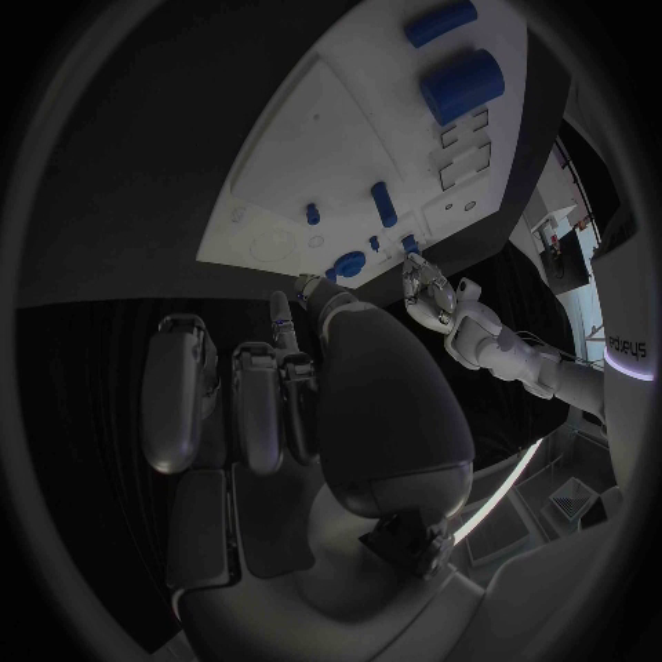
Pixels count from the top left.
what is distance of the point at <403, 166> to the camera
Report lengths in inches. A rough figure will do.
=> 6in
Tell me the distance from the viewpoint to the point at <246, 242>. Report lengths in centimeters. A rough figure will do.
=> 20cm
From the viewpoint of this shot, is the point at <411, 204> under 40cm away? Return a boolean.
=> true
